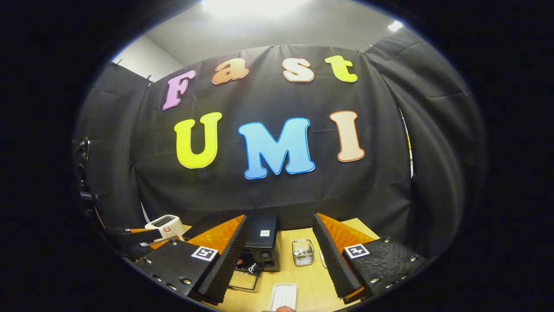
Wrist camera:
Q: What's the camera depth reading for the spot at x=262, y=240? Report lengths in cm.
A: 34.8 cm
Q: The spot at pixel x=317, y=170 is how far from the camera? Report lengths in cm.
A: 65.6 cm
Q: At what distance from the camera does the spot at pixel x=230, y=179 appear? Report lengths in cm.
A: 65.4 cm
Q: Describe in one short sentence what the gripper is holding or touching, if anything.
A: The gripper is open and doesn't appear to be holding anything.
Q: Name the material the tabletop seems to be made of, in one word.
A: Wood
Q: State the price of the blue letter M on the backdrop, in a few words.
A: Can't tell from the photo
